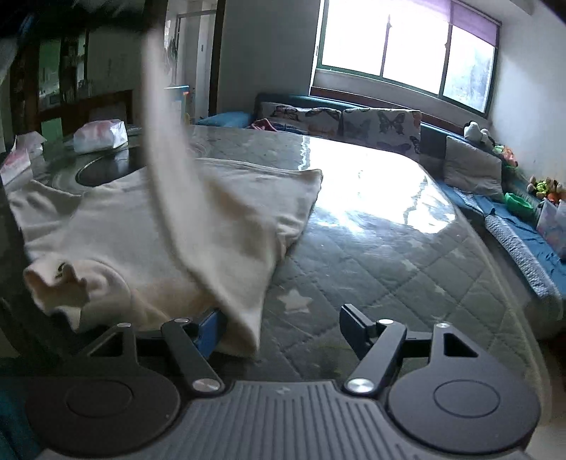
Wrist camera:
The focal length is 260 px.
Of the quilted grey table at x=371, y=254 and the blue sofa at x=433, y=147, the one nearer the lens is the quilted grey table.
Looking through the camera, the round dark inset at x=106, y=172 is about 386 mm away.
In this image, the depth of the point at x=279, y=318 is roughly 176 mm.
